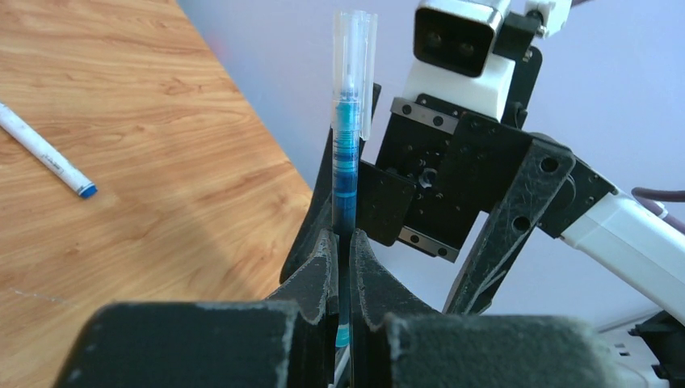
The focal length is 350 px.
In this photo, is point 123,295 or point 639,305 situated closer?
point 123,295

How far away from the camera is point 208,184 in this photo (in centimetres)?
46.2

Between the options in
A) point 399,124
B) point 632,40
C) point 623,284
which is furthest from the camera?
point 623,284

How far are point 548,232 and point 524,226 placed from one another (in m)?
0.124

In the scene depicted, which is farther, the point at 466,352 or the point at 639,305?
the point at 639,305

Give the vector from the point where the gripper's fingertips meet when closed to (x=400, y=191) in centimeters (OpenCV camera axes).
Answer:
(3.3, -2.1, 6.8)

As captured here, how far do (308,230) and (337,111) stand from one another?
7.8 centimetres

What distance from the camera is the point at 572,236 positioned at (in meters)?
0.277

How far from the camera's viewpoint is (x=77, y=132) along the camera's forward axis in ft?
1.155

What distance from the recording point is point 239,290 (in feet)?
1.343

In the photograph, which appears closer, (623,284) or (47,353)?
(47,353)

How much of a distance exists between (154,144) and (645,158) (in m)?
0.708

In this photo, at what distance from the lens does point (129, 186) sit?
14.48 inches

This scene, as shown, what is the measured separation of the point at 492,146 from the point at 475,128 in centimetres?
1.4

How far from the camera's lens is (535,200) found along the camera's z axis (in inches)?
6.80

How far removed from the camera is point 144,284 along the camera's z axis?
1.069ft

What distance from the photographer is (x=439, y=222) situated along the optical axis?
0.229 metres

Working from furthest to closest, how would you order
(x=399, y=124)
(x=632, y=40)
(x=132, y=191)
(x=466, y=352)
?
(x=632, y=40), (x=132, y=191), (x=399, y=124), (x=466, y=352)

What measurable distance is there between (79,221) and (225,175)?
0.677ft

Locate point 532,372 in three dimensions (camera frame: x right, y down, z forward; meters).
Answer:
(0.016, 0.016, 0.031)

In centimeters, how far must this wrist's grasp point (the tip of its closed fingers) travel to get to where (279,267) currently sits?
35.9

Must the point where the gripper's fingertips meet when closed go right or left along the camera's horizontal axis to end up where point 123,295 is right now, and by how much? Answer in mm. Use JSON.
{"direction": "left", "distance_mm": 198}

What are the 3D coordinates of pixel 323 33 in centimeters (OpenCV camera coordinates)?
(-4.7, -30.2, 64.2)

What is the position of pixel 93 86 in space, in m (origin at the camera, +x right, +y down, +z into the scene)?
(-0.294, -0.127, 0.397)

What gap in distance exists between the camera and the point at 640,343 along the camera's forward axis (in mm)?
335

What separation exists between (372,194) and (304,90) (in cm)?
51.0

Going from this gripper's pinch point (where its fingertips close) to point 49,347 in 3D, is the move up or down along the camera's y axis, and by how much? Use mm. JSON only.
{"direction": "down", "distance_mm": 91}
